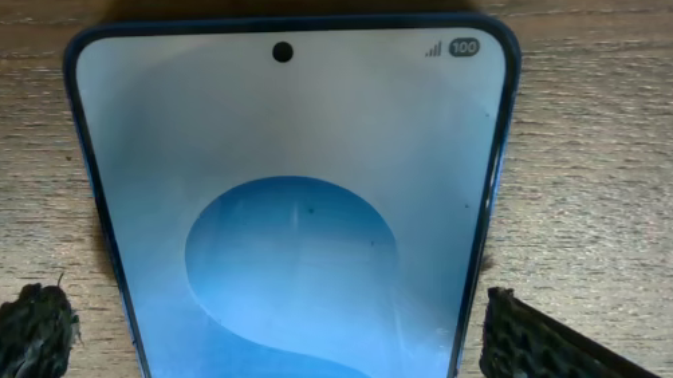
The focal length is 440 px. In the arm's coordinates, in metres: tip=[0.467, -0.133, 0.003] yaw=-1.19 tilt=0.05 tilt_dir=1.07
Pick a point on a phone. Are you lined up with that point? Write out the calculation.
Phone: at (292, 138)
Spot straight below the gripper: (282, 312)
Error right in the image ≈ 0.002 m
Error up in the image ≈ 0.041 m
Image right, in the arm's axes = (cos(yaw), sin(yaw)) = (cos(-1.19), sin(-1.19)) = (0.372, -0.928)
Image up, in the arm's axes = (-sin(yaw), cos(yaw)) = (0.928, 0.372)
Move = error right × image right + error up × image up = 0.002 × (0.372, -0.928) + 0.041 × (0.928, 0.372) = (0.039, 0.013) m
New position = tip + move = (0.467, -0.133) + (0.039, 0.013) = (0.506, -0.120) m
Distance to move = √(0.039² + 0.013²) = 0.041 m
Lined up (within 0.02 m)? 0.041 ≥ 0.02, so no
